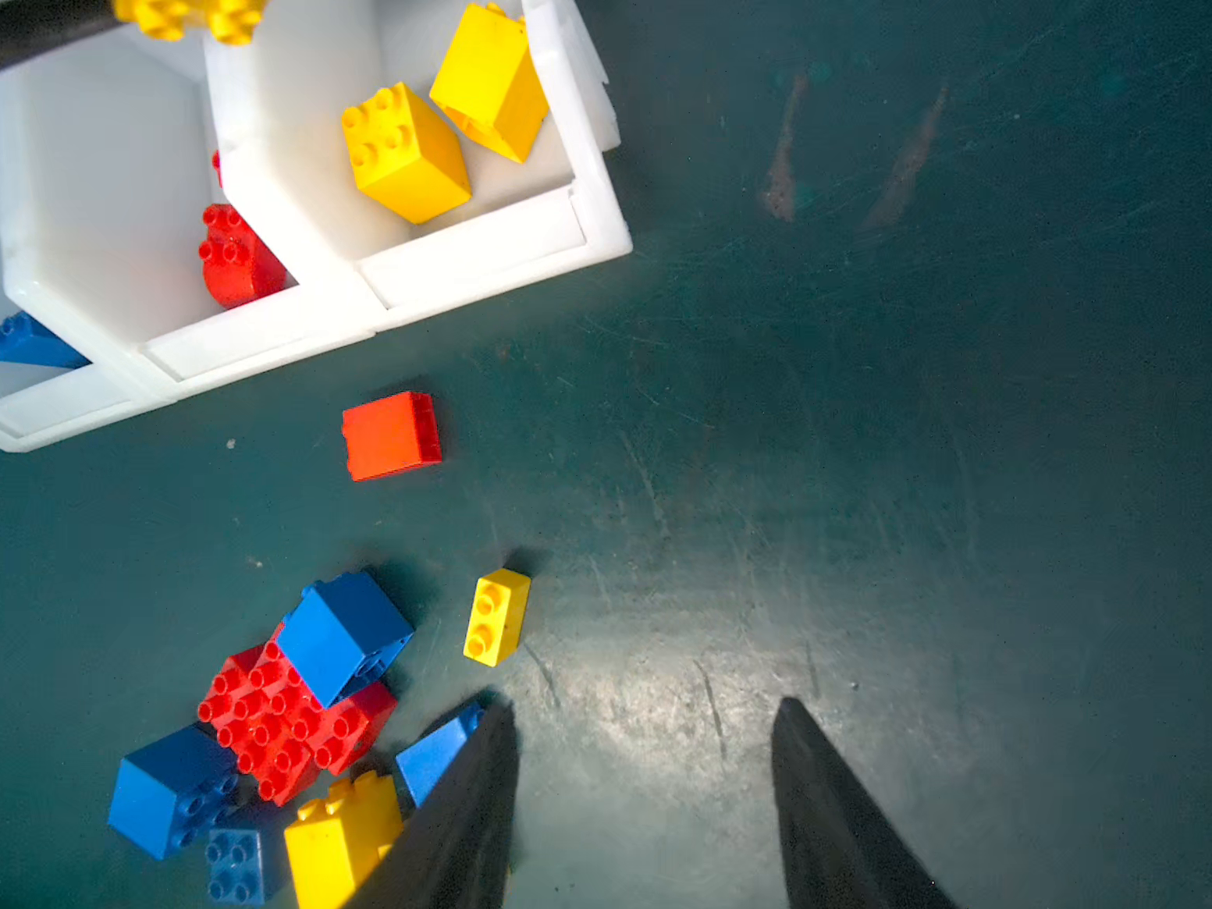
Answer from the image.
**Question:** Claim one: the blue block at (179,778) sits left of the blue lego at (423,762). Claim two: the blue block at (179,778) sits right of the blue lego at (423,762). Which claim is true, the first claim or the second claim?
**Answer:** the first claim

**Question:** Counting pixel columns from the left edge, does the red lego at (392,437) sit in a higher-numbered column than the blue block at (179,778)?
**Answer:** yes

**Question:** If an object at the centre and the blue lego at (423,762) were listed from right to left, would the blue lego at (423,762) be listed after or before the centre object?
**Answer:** after

